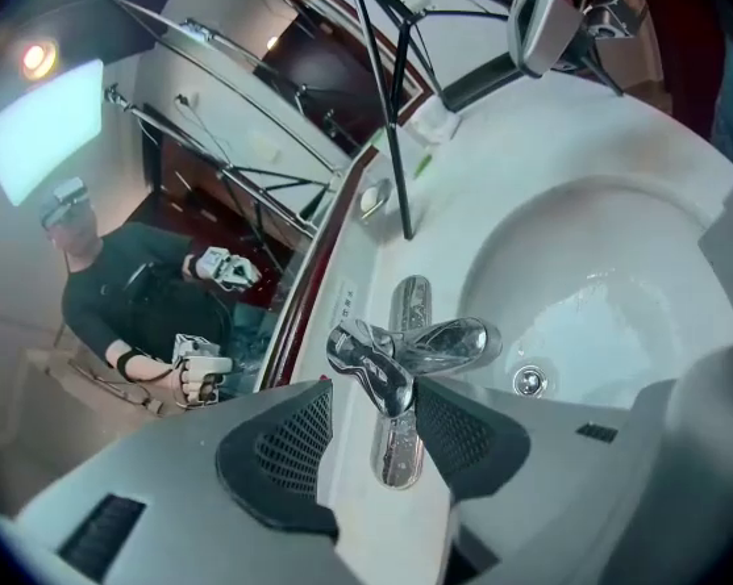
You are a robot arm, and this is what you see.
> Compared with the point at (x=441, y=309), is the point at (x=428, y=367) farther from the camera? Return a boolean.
false
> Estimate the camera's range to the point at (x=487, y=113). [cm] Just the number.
36.2
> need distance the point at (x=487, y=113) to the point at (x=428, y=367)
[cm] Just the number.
64.5
